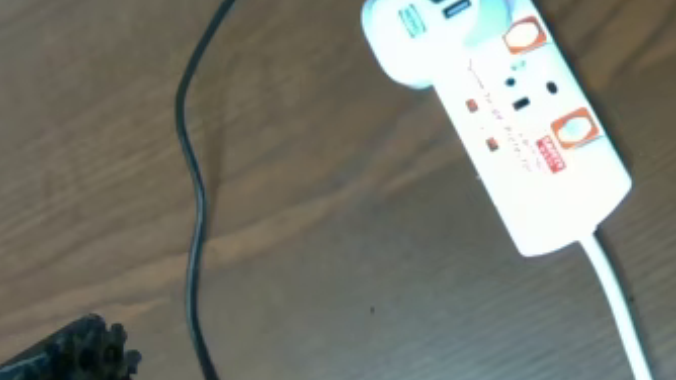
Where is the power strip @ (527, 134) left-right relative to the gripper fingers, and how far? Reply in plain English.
The lateral offset of the power strip @ (527, 134) from the gripper fingertips is 0.050 m to the right.
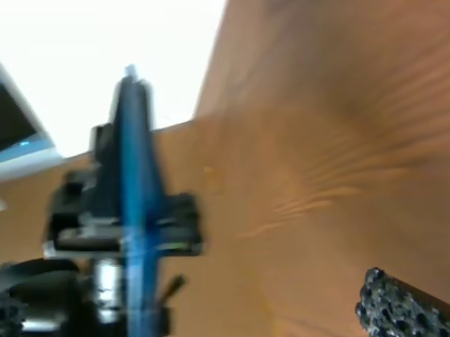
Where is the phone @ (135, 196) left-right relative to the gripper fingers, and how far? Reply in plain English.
The lateral offset of the phone @ (135, 196) from the gripper fingertips is 0.023 m to the left.
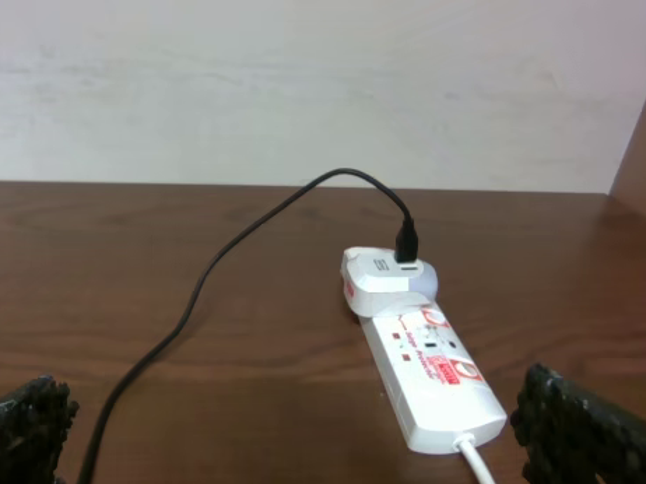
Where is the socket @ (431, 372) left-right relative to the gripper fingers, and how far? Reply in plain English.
The lateral offset of the socket @ (431, 372) from the gripper fingertips is 0.100 m to the right.
